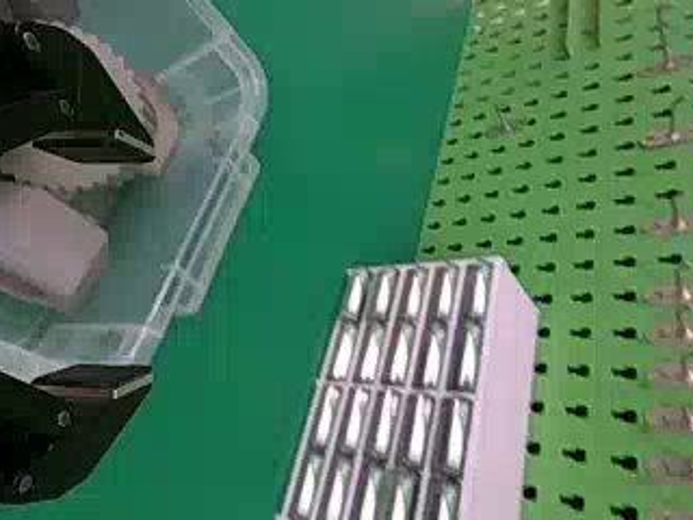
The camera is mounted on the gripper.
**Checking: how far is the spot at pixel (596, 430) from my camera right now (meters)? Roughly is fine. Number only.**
0.52

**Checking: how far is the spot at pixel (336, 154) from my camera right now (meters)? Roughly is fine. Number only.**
0.68

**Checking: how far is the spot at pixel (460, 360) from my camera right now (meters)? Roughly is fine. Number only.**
0.50

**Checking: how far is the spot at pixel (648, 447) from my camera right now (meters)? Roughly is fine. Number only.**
0.49

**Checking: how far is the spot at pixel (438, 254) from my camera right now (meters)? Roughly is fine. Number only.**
0.79

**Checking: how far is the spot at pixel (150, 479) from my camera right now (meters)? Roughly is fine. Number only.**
0.42

